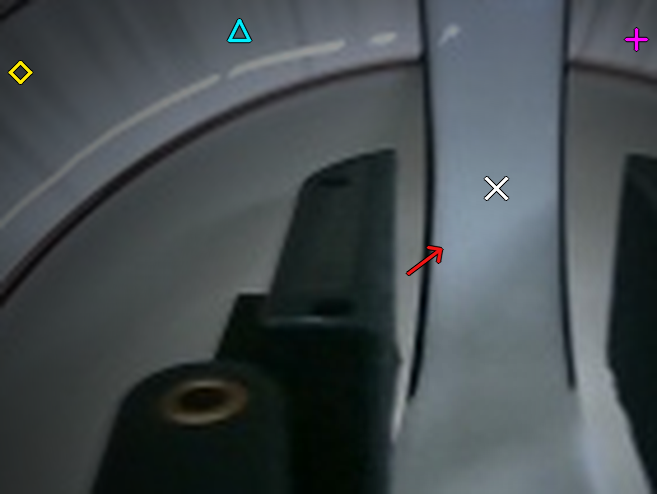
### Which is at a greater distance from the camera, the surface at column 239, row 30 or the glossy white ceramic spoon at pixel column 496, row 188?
the surface at column 239, row 30

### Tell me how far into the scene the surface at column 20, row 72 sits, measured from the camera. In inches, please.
7 in

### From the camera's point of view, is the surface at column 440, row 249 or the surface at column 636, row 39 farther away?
the surface at column 636, row 39

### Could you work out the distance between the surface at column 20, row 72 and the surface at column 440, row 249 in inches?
4 in

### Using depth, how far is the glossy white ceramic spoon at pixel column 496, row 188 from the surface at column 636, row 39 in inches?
3 in

